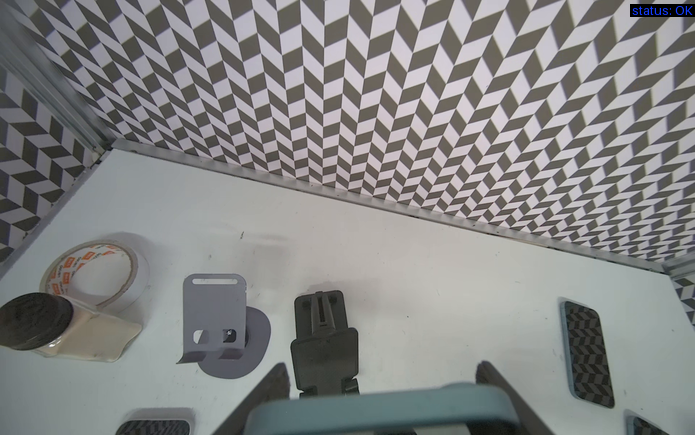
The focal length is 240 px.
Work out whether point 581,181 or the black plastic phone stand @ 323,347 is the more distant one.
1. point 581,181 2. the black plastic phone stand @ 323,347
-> 1
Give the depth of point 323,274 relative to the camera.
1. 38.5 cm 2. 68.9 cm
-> 1
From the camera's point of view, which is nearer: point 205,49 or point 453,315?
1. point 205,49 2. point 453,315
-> 1
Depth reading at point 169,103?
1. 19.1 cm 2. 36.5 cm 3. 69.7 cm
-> 2
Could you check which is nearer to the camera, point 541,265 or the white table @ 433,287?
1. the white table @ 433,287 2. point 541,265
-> 1
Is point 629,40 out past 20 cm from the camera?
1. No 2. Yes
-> 2
